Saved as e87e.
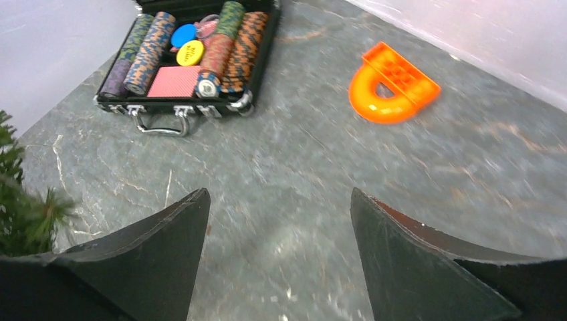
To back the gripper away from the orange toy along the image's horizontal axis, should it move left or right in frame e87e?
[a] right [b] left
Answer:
[b] left
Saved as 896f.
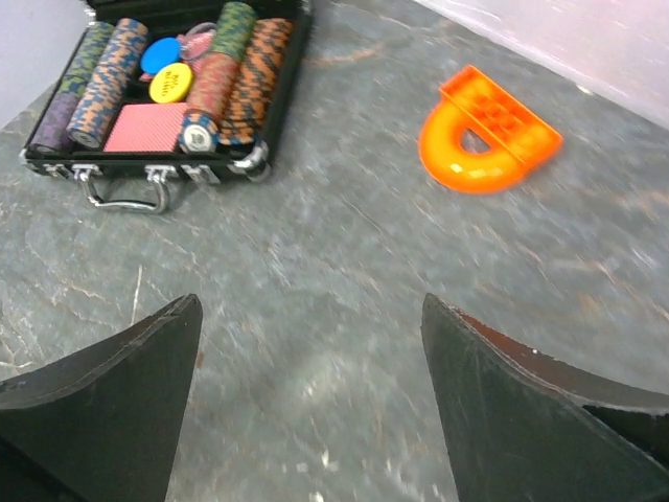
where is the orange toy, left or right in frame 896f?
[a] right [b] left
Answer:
[a] right
